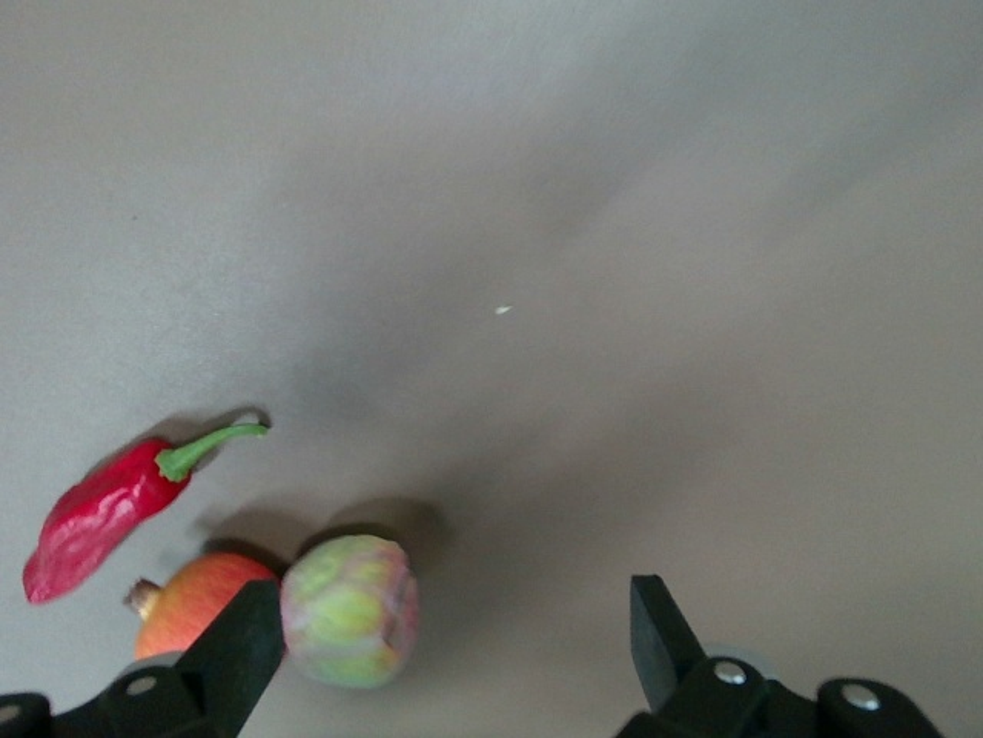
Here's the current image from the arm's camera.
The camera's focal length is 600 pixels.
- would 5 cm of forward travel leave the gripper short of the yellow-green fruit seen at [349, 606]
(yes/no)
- yes
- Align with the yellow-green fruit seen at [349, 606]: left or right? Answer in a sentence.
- Relative to my fingers, the yellow-green fruit seen at [349, 606] is on my left.
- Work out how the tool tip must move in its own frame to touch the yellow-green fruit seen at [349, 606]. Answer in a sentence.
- Using the gripper's own axes, the move from the fingertips to the yellow-green fruit seen at [349, 606] is 6.0 cm left, 7.0 cm down and 12.0 cm forward.
